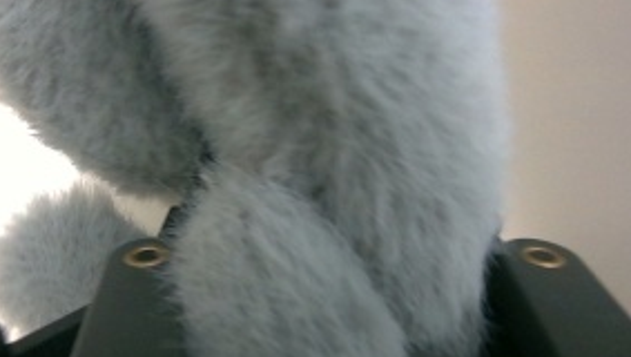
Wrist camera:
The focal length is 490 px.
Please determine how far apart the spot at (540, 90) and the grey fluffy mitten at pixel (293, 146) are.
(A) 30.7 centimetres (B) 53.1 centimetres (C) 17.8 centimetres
(C) 17.8 centimetres
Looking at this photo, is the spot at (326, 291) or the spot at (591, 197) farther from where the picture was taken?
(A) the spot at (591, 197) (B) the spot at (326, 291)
(A) the spot at (591, 197)
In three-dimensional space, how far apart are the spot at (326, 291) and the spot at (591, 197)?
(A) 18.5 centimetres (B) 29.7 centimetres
(A) 18.5 centimetres
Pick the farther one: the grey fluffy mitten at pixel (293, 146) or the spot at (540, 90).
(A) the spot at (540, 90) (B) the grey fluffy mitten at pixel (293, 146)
(A) the spot at (540, 90)
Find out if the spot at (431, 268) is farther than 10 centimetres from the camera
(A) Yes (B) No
(B) No
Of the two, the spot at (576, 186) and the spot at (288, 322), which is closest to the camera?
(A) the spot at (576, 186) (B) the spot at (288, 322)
(B) the spot at (288, 322)
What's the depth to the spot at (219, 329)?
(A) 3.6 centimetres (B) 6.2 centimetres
(B) 6.2 centimetres
